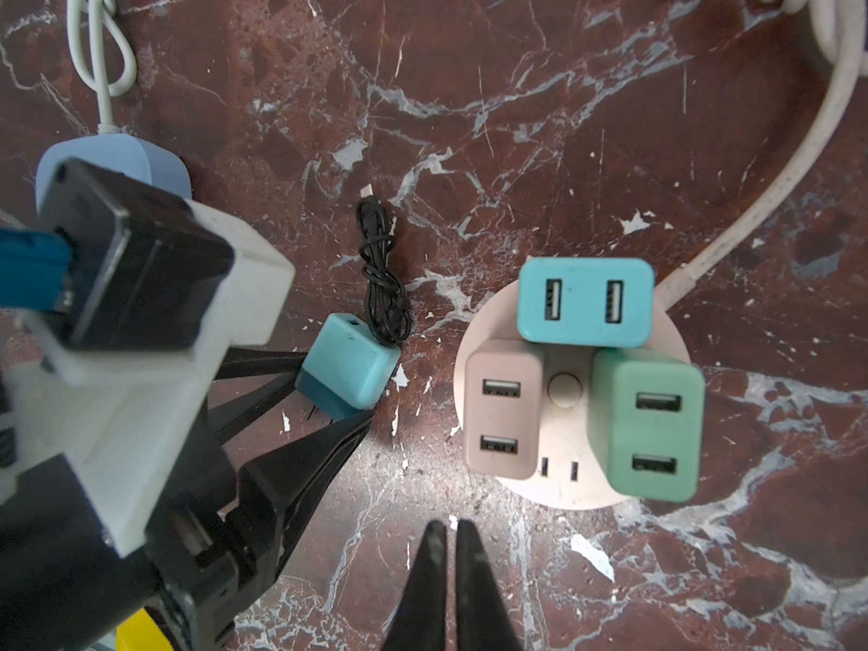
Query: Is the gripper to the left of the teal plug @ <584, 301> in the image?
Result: yes
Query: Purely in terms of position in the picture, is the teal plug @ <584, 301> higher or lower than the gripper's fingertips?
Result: higher
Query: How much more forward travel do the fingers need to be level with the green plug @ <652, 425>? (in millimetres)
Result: about 26 millimetres
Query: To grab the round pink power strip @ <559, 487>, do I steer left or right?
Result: right
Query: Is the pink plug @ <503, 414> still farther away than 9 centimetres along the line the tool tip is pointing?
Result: no
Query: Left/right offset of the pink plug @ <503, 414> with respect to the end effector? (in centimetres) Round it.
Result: 2 centimetres to the right
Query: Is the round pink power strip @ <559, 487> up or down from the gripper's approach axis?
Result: down
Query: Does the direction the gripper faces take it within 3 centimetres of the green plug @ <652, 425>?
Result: no
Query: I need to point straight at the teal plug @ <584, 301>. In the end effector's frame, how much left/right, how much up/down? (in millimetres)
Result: 42 millimetres to the right, 43 millimetres up
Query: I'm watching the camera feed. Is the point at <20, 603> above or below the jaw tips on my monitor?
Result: below
